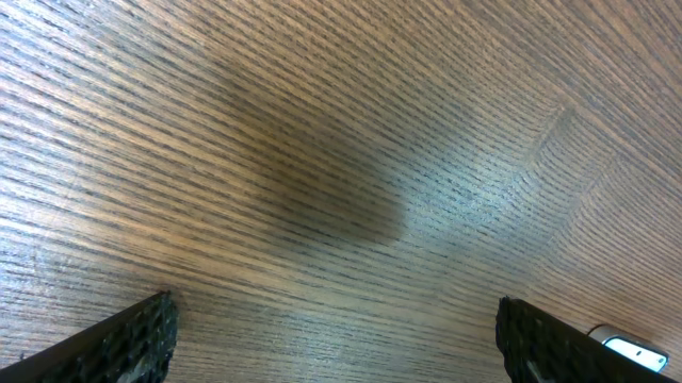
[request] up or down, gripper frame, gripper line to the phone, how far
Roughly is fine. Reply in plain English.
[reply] Shift 0.07 m down to line up.
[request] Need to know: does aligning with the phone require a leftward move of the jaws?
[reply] No
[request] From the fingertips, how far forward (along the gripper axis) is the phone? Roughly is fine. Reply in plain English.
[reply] Close to 0.05 m.
